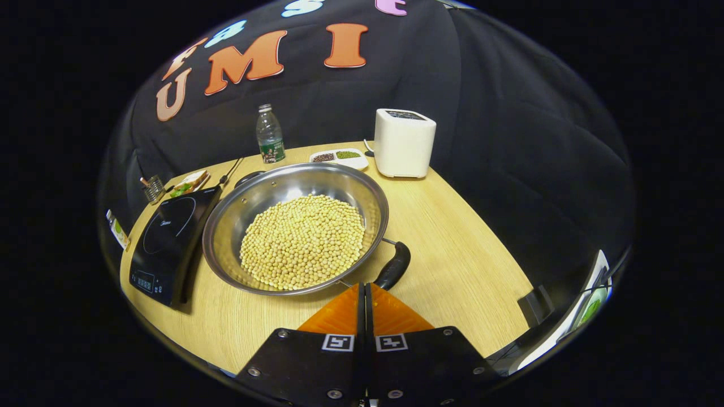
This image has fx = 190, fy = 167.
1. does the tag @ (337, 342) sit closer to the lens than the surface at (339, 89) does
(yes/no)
yes
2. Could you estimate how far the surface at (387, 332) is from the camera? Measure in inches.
2.9 in
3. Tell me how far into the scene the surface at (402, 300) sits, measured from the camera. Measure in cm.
17.2 cm
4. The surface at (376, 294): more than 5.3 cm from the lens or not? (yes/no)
yes
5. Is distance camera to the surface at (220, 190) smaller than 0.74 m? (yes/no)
yes
